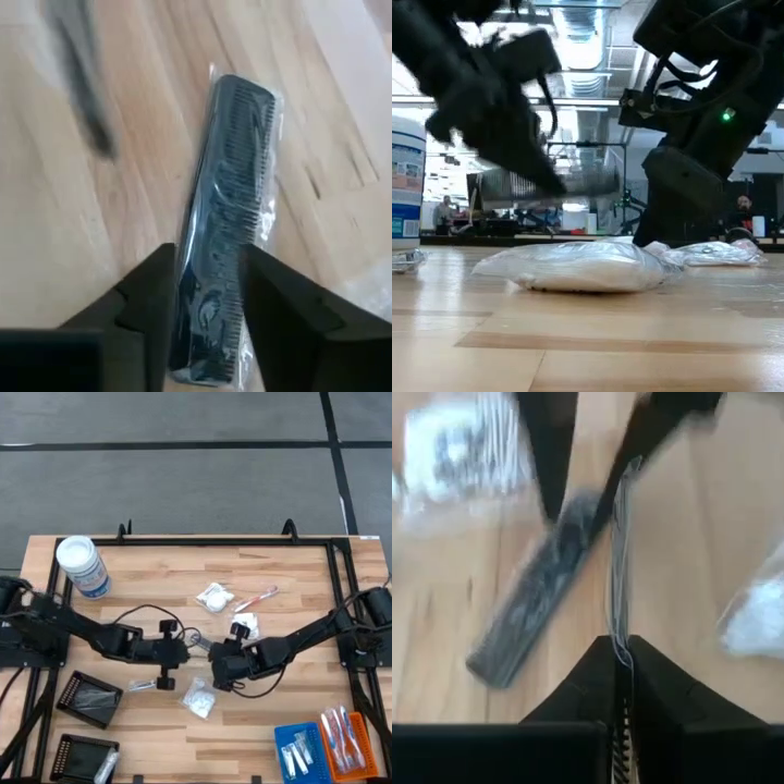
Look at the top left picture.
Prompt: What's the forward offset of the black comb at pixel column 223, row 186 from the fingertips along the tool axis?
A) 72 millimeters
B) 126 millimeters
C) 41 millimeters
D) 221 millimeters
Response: C

